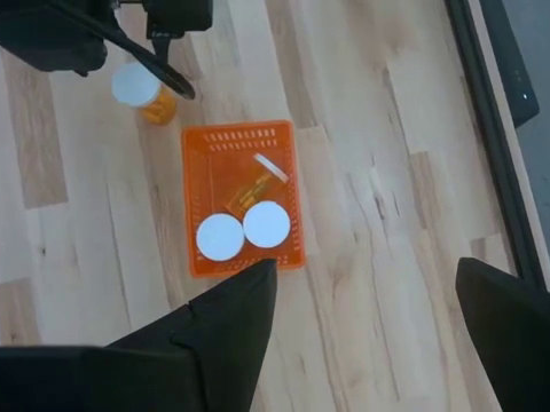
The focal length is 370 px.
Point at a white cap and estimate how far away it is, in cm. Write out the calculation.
Position in the image: (136, 85)
Endpoints: (117, 70), (150, 102)
Span in the image = √((150 - 117)² + (102 - 70)²) = 46 px
Physical span ≈ 4.7 cm
Distance from the camera = focal length × physical span / span in the image = 370 × 4.7 / 46 = 37.8 cm
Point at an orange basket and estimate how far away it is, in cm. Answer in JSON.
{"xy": [220, 147], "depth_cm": 41.4}
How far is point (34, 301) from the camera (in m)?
0.400
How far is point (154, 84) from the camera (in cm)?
37.0
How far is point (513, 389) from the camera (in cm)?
7.8
